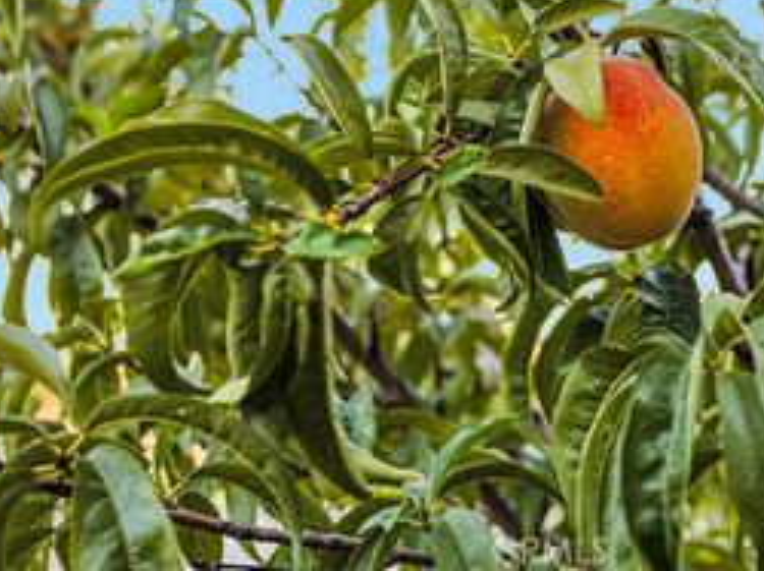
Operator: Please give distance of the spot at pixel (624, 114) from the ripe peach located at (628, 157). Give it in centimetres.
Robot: 1.6 cm
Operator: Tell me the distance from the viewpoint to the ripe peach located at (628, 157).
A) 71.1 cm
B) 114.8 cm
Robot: B
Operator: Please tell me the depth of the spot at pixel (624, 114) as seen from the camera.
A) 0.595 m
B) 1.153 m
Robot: B
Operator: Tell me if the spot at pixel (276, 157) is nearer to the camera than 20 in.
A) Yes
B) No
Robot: B
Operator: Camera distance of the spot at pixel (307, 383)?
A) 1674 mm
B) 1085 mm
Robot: B
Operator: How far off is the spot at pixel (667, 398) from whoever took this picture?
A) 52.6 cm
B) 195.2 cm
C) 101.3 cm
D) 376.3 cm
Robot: C
